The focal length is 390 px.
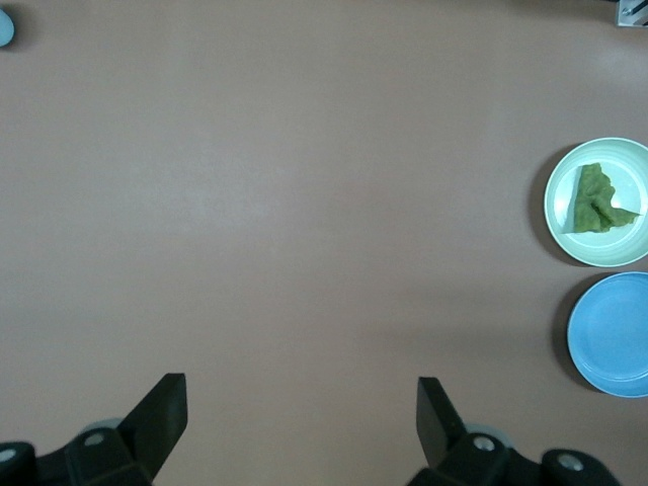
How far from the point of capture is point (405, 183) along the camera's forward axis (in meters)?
0.625

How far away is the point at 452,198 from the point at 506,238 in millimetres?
109

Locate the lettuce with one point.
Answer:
(596,199)

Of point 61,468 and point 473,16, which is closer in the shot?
point 61,468

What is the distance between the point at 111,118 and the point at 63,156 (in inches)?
3.94

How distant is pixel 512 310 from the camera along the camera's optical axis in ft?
2.065

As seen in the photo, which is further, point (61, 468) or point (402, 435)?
point (402, 435)

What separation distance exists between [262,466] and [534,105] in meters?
0.728

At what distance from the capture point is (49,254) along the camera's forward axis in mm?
633

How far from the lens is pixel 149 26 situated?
2.039 ft

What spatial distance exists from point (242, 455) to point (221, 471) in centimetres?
4.5

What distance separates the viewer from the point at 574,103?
61.9 cm

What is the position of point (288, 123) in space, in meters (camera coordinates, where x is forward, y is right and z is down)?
(0.624, -0.062, -0.198)

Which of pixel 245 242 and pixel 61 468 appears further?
pixel 245 242

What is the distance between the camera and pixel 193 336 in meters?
0.635

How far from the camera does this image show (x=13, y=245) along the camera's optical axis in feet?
2.079

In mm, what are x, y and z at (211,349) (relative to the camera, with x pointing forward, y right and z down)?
(635, -188, 166)

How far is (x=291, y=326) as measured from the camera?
633 millimetres
